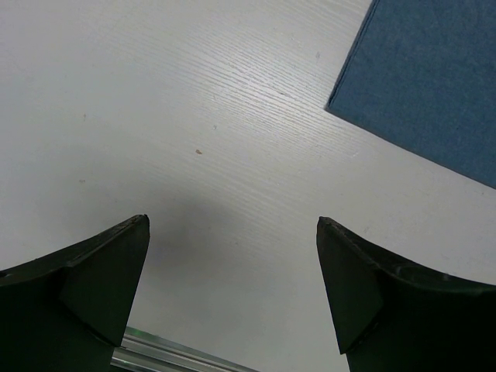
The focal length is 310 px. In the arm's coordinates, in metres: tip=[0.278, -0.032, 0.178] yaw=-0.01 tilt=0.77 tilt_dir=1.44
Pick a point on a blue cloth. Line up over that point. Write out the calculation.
Blue cloth: pixel (415, 84)
Where the gripper would land: (219, 186)
Error right in the picture ≈ 0.201 m
Error up in the picture ≈ 0.104 m
Picture right, in the arm's axes = (cos(yaw), sin(yaw)) = (cos(-0.01), sin(-0.01)) = (1.000, -0.010)
Picture up, in the arm's axes = (-sin(yaw), cos(yaw)) = (0.010, 1.000)
Move = error right * picture right + error up * picture up = 0.201 * (1.000, -0.010) + 0.104 * (0.010, 1.000) = (0.202, 0.102) m
Goal = tip + move = (0.278, -0.032) + (0.202, 0.102) = (0.480, 0.070) m
Distance to move = sqrt(0.202^2 + 0.102^2) = 0.226 m
Lined up before the move (within 0.02 m)? 0.226 >= 0.02, so no
